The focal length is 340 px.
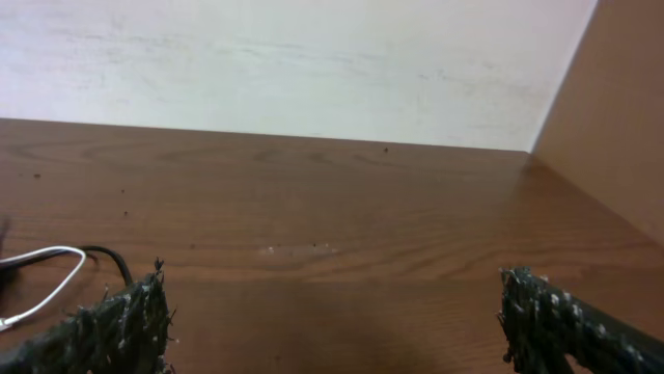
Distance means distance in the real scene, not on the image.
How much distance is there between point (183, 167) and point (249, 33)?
0.227 metres

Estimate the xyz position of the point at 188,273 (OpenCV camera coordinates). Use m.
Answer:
(-0.133, 0.083, 0.317)

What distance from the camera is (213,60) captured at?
52.8 centimetres

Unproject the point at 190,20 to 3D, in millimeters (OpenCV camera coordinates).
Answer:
(-205, -244, 495)

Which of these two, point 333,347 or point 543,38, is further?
point 543,38

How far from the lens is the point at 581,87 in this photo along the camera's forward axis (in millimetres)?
587

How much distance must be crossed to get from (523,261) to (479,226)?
2.59 inches

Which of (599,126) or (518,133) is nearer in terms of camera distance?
(599,126)

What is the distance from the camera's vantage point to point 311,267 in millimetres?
340

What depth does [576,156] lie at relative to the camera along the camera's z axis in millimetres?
597

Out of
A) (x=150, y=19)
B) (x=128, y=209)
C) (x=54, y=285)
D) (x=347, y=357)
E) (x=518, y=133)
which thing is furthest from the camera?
(x=518, y=133)

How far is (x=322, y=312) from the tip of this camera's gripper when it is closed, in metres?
0.213

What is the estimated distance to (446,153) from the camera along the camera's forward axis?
0.615 m

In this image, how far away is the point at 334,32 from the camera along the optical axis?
0.529 m

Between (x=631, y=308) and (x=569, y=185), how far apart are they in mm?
272

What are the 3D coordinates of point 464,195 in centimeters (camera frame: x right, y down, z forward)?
(19.7, 1.5, 48.9)

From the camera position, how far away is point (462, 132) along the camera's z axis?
0.650 metres

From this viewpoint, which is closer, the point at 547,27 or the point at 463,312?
the point at 463,312

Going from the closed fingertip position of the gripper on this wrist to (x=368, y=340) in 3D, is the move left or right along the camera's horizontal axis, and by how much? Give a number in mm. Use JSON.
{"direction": "right", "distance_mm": 33}

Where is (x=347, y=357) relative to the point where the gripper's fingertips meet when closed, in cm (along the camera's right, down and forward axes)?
(1.4, 9.8, 16.5)

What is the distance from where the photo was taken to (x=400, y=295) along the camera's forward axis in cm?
31.8

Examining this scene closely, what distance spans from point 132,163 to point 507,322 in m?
0.519

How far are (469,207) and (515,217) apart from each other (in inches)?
2.35

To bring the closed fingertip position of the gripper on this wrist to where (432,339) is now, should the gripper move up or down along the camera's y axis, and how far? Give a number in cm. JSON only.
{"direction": "down", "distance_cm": 9.3}

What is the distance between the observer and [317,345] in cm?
26.6

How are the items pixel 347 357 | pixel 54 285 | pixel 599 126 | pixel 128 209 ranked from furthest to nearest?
pixel 599 126 → pixel 128 209 → pixel 54 285 → pixel 347 357

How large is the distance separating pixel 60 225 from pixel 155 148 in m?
0.201
